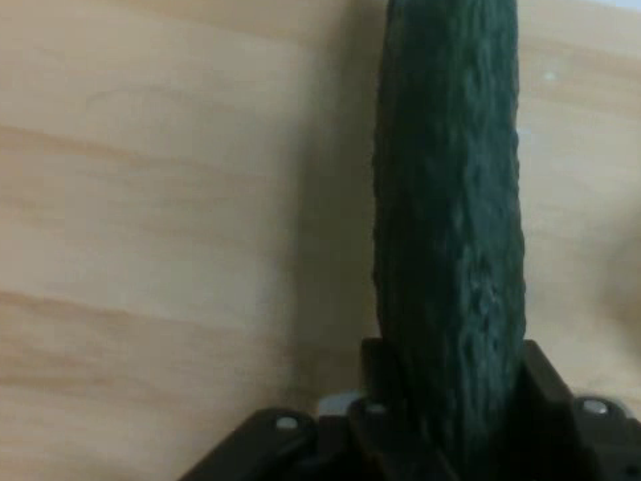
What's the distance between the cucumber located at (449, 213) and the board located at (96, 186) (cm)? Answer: Roughly 11.2 cm
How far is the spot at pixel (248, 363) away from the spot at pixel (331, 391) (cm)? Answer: Roughly 2.4 cm
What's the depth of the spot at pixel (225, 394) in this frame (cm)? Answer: Roughly 21.5 cm
